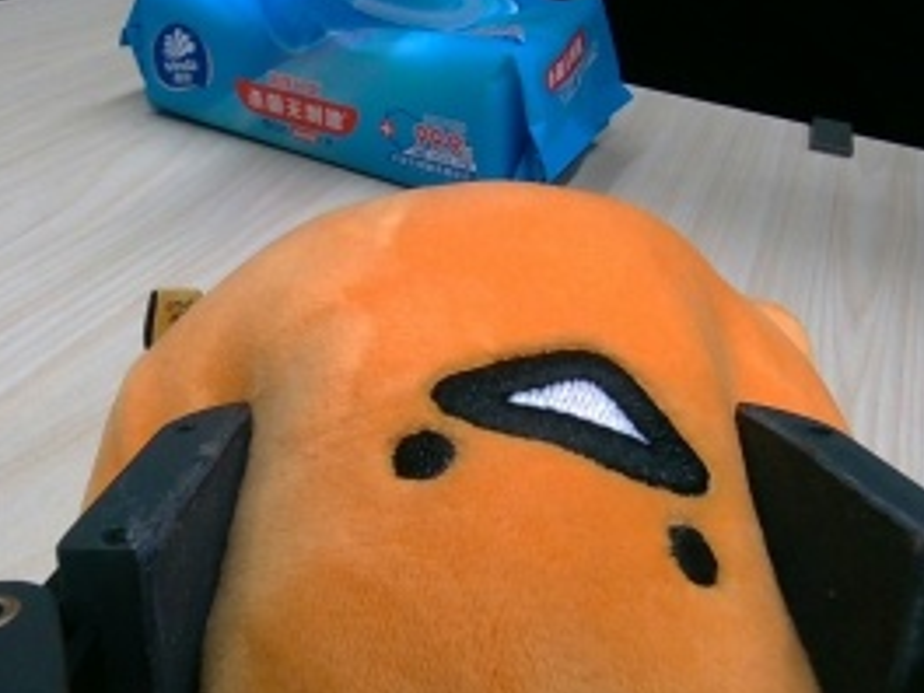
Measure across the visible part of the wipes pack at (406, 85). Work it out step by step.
Physical size ≈ 22.2 cm
Opposite edges: (145, 85), (621, 85)
Size in the image = 621 − 145 = 476 px
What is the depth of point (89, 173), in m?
0.32
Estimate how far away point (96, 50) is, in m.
0.43
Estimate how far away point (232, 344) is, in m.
0.10
